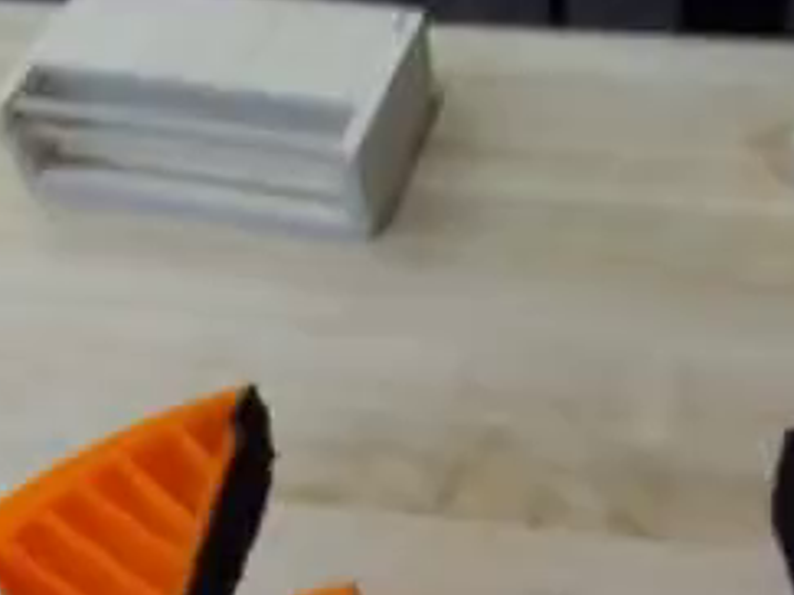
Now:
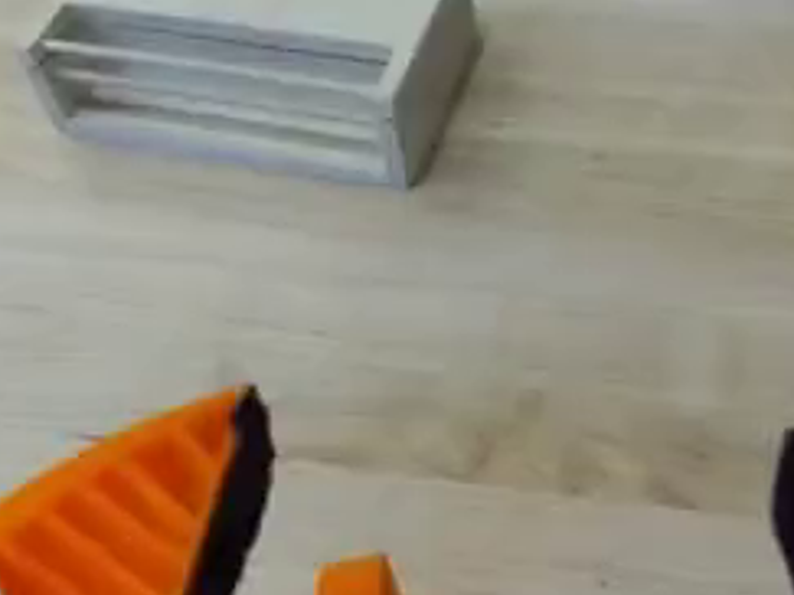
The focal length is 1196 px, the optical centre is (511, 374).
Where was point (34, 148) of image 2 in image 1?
[2, 203]
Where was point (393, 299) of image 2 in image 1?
[359, 343]
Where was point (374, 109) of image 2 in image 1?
[336, 164]
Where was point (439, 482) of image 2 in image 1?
[406, 518]
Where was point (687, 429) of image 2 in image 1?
[646, 464]
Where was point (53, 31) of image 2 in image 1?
[24, 89]
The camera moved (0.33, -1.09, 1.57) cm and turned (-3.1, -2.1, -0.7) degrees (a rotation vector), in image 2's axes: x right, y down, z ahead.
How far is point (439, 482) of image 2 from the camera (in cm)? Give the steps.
Same point in image 1: (406, 518)
Lens distortion: small
Without the rotation = (406, 518) rotated by (3.1, 2.1, 0.7) degrees = (449, 451)
Disparity in y = 451 - 482 = -31 px
Pixels from centre = 451 - 374 = 77 px
Depth = (focal length * move down - pixels from centre * move ahead) / disparity = (1196 * (-1.09) - 77 * 1.57) / (-31) = (-1303.64 - 120.89) / (-31) = -1424.53 / (-31) = 46.0 cm
